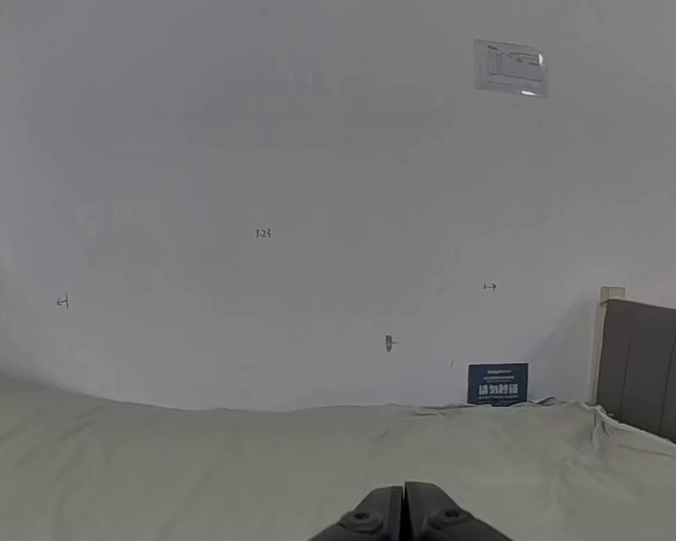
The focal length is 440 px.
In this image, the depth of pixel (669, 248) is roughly 111.9 centimeters.
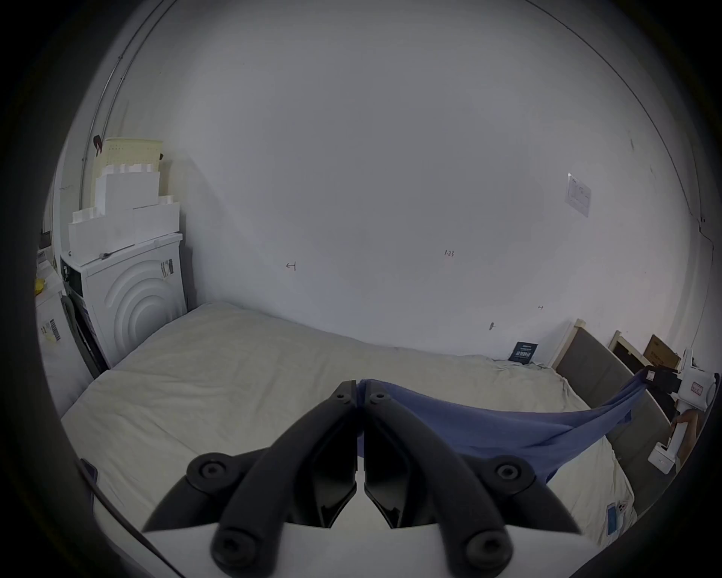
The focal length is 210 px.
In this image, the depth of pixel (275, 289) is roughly 95.2 centimeters.
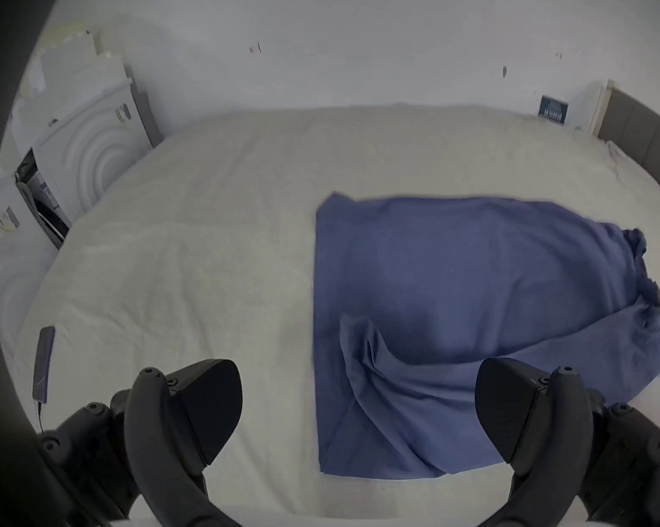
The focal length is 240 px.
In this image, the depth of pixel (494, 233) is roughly 29.8 centimeters.
